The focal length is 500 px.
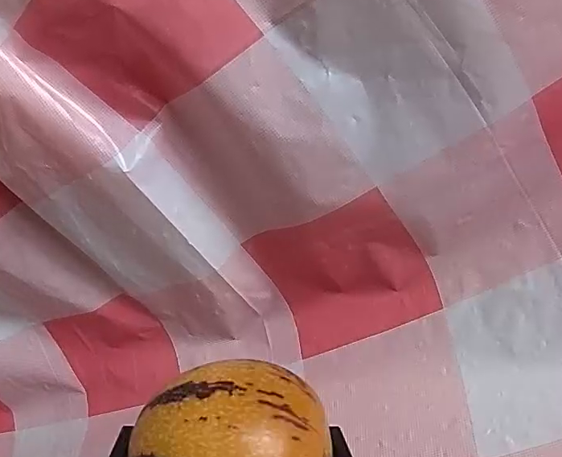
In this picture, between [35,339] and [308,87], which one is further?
[35,339]

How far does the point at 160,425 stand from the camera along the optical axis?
0.289 ft

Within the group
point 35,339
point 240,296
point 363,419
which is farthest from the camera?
point 35,339

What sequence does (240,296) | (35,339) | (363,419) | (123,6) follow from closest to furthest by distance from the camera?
(123,6) → (363,419) → (240,296) → (35,339)

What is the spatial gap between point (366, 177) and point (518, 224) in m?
0.053

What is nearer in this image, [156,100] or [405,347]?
[156,100]

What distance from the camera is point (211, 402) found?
88 millimetres

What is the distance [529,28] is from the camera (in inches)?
4.76

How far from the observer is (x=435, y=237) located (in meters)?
0.159

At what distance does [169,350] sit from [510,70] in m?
0.171

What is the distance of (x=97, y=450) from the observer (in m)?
0.192

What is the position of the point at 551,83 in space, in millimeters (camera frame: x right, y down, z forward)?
(80, -46, 128)

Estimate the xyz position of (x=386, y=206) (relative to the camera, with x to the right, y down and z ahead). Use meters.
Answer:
(0.033, -0.008, 0.155)

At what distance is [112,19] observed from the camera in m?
0.125

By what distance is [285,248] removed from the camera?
0.563 ft

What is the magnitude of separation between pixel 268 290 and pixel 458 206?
7.6cm

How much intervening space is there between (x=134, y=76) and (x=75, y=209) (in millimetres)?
51

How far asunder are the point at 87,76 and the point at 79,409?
162 mm

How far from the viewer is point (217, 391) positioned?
9.1cm

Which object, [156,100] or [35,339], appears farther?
[35,339]

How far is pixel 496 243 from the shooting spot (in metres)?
0.154

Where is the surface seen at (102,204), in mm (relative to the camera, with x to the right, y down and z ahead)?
(-57, -9, 154)

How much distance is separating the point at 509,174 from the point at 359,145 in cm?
4.8
